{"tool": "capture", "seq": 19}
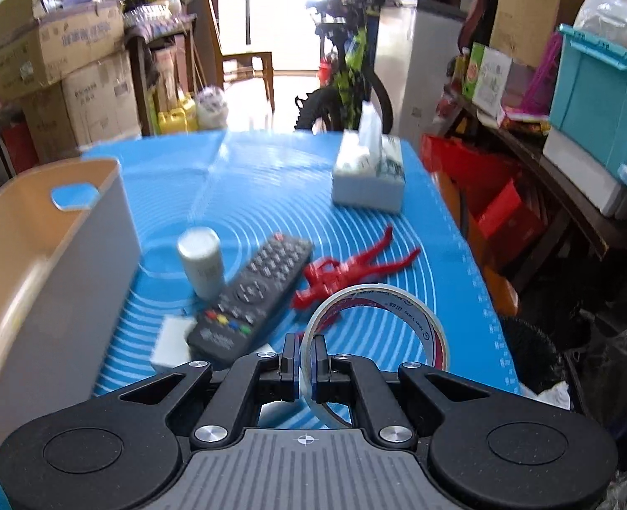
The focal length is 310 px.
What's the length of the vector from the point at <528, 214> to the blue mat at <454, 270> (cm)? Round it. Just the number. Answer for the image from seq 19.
54
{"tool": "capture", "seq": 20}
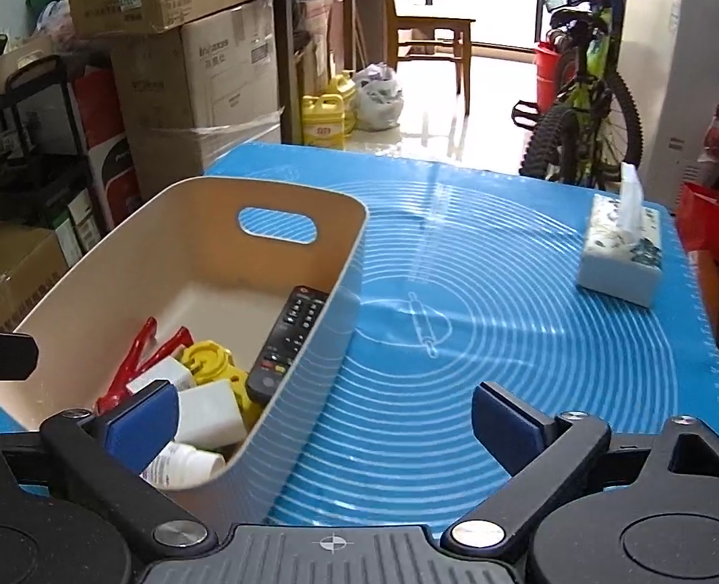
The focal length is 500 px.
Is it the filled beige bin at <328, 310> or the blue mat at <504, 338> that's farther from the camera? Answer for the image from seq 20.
blue mat
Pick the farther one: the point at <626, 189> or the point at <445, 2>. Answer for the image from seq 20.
point at <445, 2>
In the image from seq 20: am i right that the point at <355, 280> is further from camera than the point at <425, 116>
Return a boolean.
false
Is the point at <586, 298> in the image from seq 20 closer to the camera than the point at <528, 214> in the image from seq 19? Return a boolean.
true
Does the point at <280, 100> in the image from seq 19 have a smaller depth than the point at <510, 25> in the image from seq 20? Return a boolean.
true
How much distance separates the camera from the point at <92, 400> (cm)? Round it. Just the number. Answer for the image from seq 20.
38
